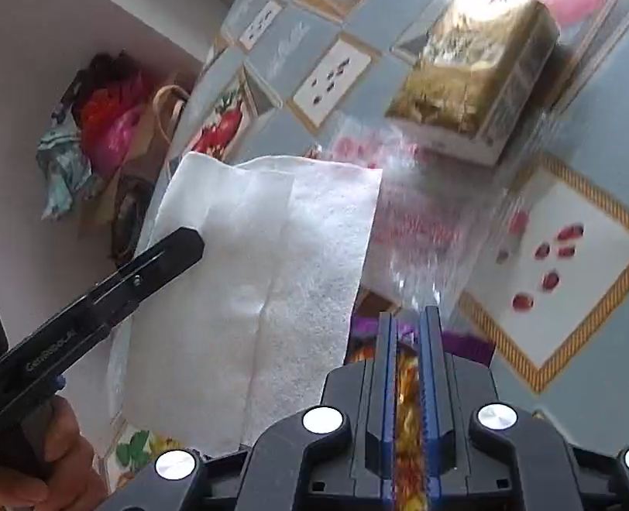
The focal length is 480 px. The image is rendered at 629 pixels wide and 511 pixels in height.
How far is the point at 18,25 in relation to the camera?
108.2cm

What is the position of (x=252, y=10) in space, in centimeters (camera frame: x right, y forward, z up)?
(-8.2, 50.6, 28.2)

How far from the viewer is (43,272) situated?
4.688ft

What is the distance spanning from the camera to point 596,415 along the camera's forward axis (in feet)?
0.410

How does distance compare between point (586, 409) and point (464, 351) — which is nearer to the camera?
point (586, 409)

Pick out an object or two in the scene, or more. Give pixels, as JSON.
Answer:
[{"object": "clear flowered plastic bag", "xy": [407, 210]}]

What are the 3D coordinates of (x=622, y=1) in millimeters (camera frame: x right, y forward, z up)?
(134, 158, 113)

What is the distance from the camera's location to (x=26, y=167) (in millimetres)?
1392

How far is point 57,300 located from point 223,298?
58.80 inches

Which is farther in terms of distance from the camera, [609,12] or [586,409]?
[609,12]

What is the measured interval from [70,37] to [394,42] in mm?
1259

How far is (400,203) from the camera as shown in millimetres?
220

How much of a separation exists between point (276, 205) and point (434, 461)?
0.168 m

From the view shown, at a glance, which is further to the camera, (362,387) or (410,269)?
(410,269)

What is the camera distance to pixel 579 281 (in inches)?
5.68

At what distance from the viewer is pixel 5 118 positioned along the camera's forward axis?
4.338 feet

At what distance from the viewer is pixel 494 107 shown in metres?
0.168

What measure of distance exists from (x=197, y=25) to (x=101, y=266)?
0.852m
